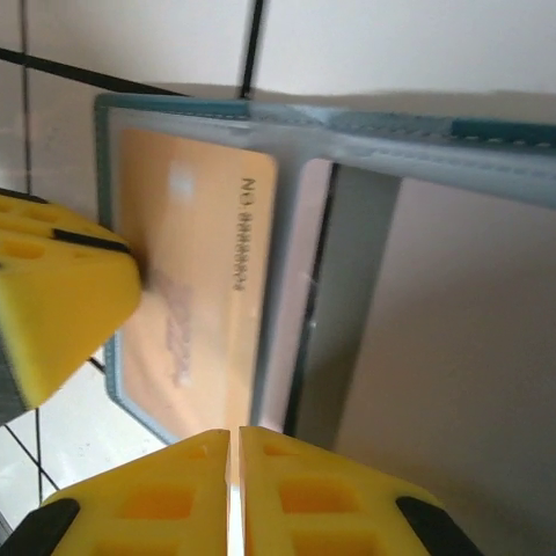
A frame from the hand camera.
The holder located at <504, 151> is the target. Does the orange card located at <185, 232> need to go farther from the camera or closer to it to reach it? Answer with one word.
Closer
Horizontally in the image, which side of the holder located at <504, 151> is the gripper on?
Left
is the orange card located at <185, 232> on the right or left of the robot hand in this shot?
Left
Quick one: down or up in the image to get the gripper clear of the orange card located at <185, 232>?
Down
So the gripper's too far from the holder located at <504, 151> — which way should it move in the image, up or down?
Up
